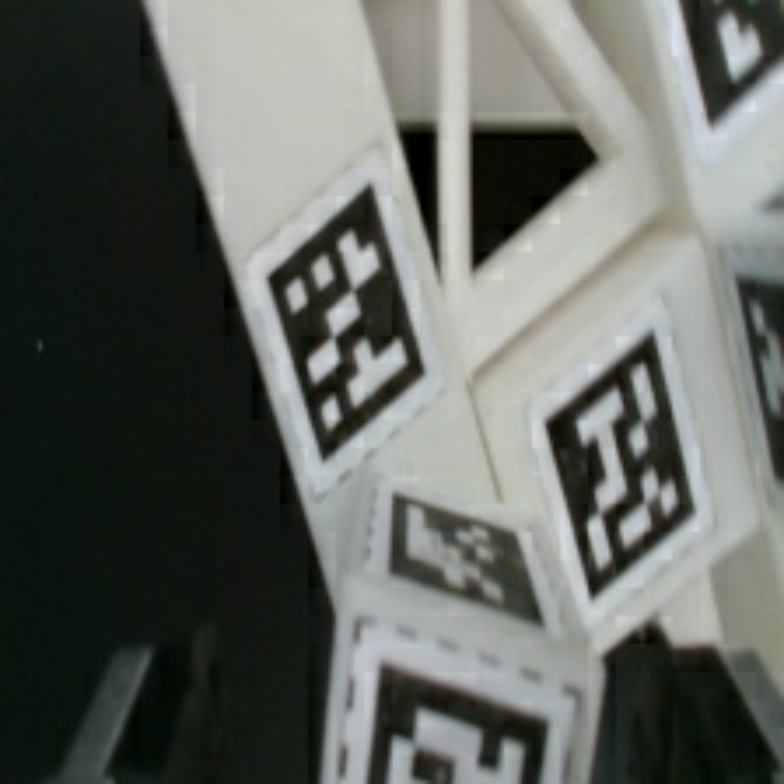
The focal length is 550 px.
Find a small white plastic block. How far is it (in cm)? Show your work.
Pixel: (418, 691)
Edges: (334, 679), (596, 704)
Size in the image = √((596 − 334)² + (704 − 679)²) = 263 px
Actual size ≈ 3.1 cm
Depth = focal length × actual size ÷ size in the image = 550 × 3.1 ÷ 263 = 6.5 cm
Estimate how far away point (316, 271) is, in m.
0.093
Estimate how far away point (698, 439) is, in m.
0.098
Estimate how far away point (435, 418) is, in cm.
9.6
